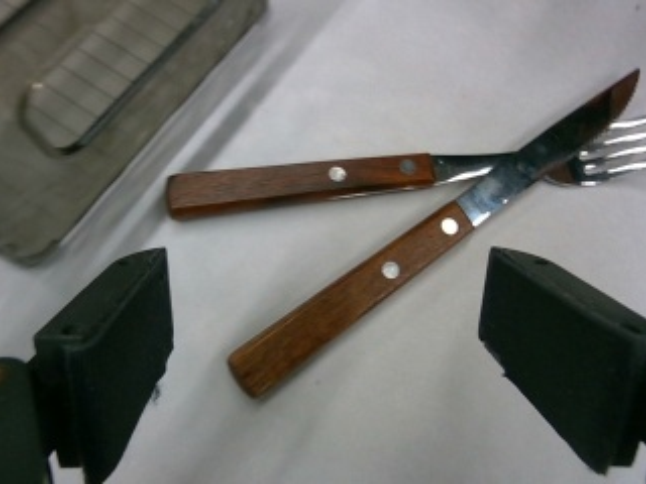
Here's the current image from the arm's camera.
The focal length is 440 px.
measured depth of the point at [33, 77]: 9.9 centimeters
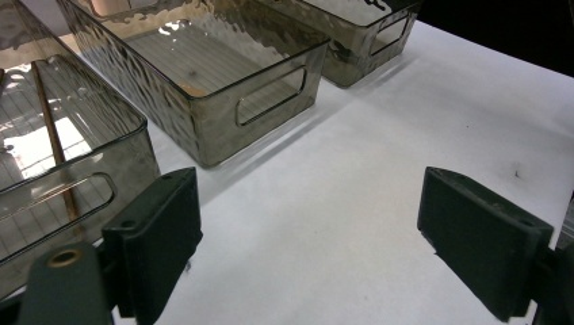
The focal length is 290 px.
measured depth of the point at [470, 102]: 36.4 centimeters
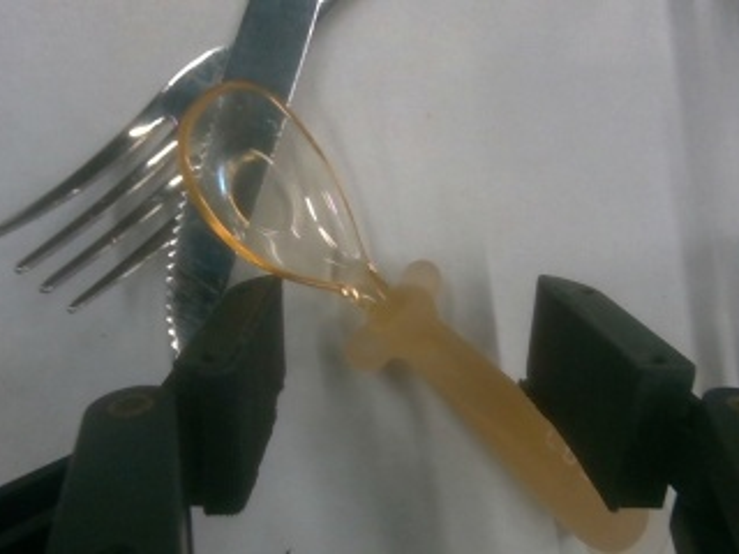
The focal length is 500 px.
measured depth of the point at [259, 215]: 10.8 centimeters
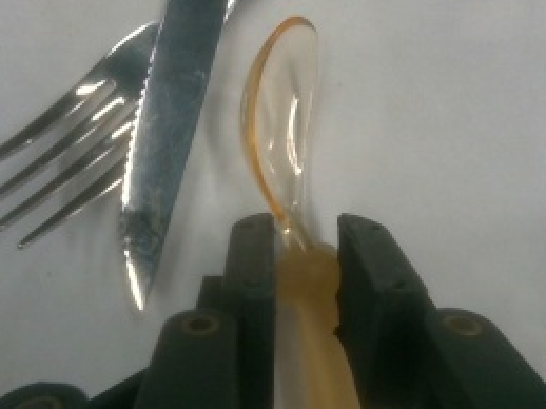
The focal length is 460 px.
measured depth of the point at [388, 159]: 12.3 centimeters
